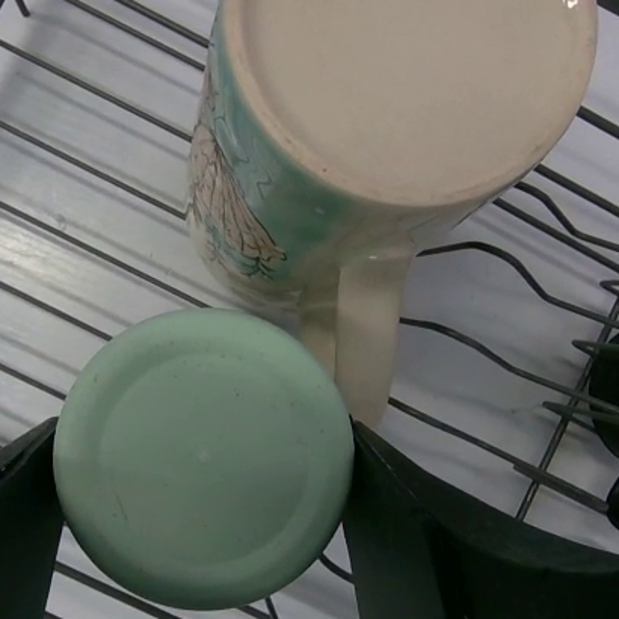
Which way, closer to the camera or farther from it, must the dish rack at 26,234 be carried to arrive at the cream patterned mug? Closer.
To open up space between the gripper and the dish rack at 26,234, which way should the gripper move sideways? Right.
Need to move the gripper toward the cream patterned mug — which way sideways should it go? Right.
